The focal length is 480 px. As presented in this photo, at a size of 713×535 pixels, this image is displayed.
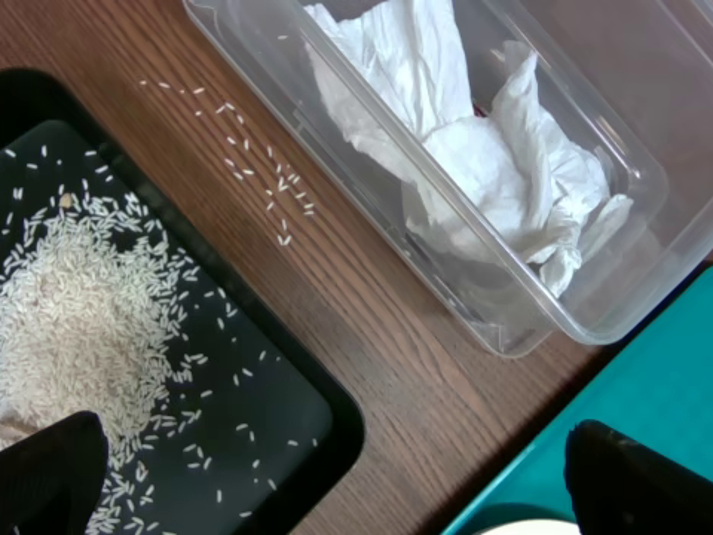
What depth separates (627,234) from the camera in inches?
13.30

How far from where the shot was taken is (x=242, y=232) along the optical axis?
0.956 feet

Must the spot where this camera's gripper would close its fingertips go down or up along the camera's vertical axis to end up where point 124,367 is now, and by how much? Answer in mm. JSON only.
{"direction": "down", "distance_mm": 22}

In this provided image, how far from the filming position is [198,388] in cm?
27.1

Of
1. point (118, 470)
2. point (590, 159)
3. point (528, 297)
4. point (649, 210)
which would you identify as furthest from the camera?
point (649, 210)

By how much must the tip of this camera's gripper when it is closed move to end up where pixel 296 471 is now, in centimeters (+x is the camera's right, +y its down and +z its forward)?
(-3.1, 8.4, 18.1)

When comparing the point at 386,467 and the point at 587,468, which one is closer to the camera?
the point at 587,468

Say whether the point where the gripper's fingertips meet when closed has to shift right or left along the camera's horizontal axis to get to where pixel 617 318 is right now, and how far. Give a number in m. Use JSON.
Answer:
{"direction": "right", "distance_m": 0.122}

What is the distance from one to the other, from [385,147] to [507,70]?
109mm

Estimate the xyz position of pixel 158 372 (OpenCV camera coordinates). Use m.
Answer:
(-0.112, 0.059, 0.267)

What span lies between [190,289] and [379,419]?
0.14m

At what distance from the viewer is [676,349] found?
0.34 m

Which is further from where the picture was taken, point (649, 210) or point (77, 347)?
point (649, 210)

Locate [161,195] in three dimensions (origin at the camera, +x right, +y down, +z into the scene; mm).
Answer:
(-116, -43, 281)

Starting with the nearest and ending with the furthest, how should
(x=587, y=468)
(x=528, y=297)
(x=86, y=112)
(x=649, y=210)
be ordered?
(x=587, y=468)
(x=528, y=297)
(x=86, y=112)
(x=649, y=210)

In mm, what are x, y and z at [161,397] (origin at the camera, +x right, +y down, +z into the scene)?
(-110, 73, 266)

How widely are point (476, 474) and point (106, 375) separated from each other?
227mm

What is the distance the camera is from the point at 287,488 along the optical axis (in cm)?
27.4

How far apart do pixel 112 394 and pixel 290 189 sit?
0.16 meters

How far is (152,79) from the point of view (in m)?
0.29

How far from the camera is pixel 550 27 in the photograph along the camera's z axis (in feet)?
1.14

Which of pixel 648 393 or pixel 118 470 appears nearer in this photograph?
pixel 118 470

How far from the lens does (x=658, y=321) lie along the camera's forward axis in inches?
13.08

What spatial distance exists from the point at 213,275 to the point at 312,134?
10.8cm

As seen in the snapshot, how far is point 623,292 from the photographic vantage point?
0.783 feet

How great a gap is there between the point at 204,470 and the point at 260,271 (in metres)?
0.12

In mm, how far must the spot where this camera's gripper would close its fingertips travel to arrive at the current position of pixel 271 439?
198
